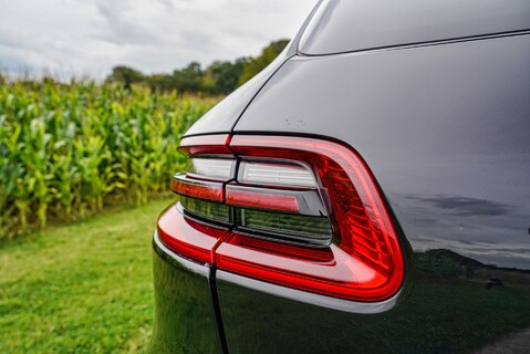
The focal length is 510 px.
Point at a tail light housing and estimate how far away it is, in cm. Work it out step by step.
Position in the image: (290, 215)
Endpoints: (177, 175), (403, 263)
Size in pixels = √((403 − 177)² + (263 − 175)²) = 243 px
Actual size ≈ 36.0 cm
Distance from the camera = focal length × actual size / size in pixels = 510 × 36.0 / 243 = 75.6 cm
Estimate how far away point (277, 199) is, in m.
0.762
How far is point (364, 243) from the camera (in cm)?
75.7
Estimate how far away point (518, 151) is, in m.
0.748
